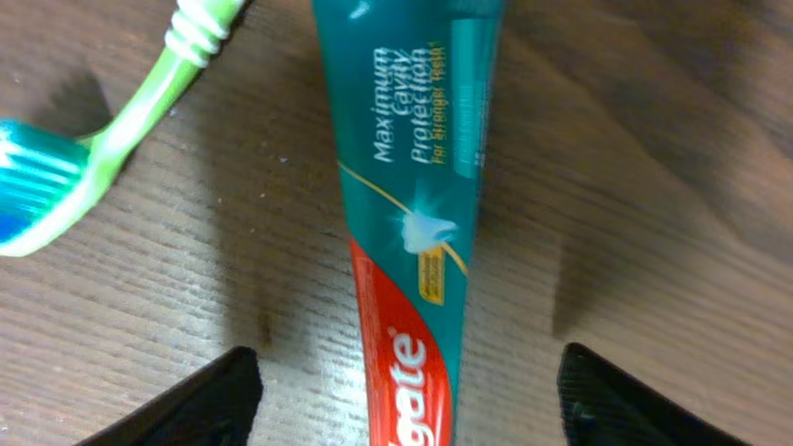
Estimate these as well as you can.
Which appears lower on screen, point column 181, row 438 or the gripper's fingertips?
point column 181, row 438

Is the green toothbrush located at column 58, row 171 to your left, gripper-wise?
yes

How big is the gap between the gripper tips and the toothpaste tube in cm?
6.9 cm

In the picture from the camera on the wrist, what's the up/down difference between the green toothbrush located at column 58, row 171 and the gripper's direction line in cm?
up by 4.9 cm

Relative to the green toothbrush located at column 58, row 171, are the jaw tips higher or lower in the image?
lower

